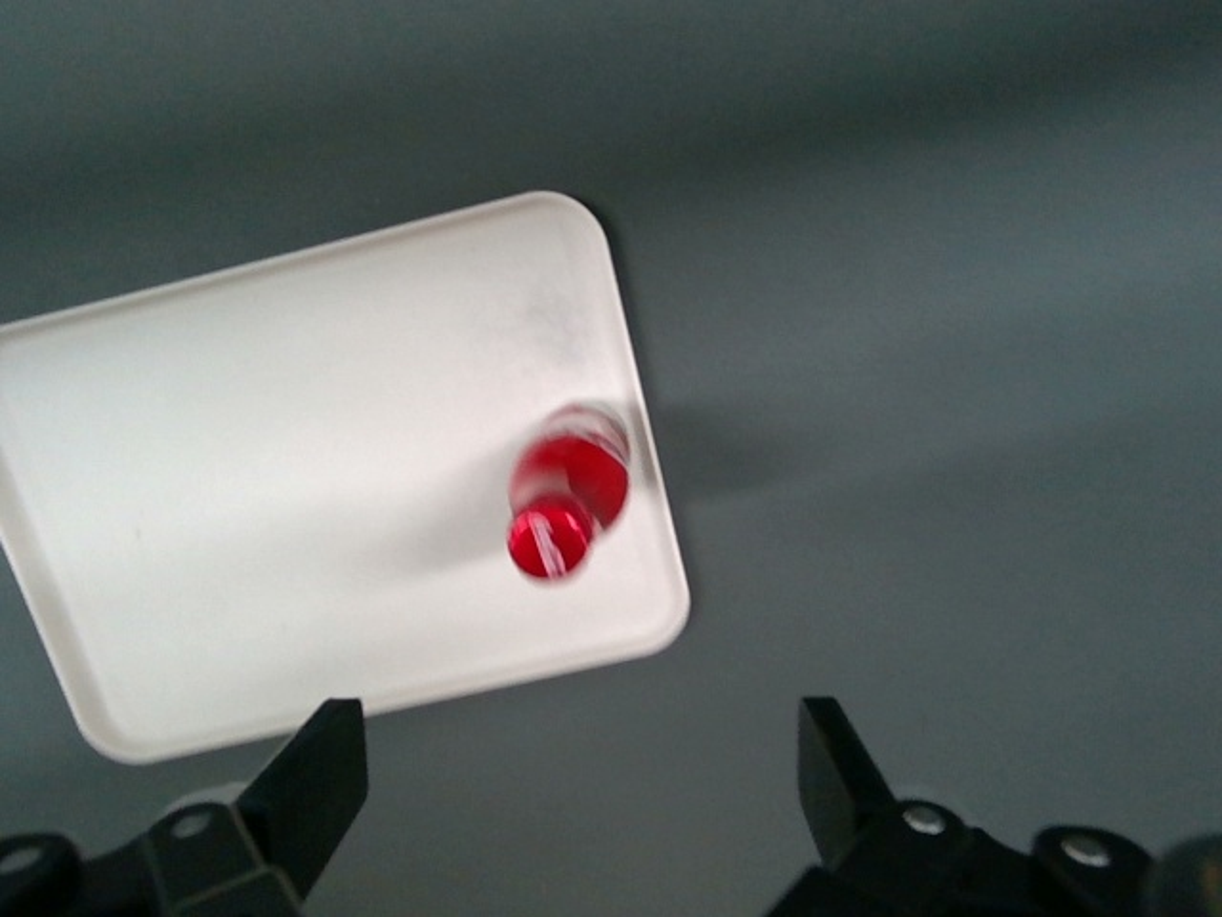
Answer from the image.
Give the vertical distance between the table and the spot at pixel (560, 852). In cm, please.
0.0

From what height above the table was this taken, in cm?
41.1

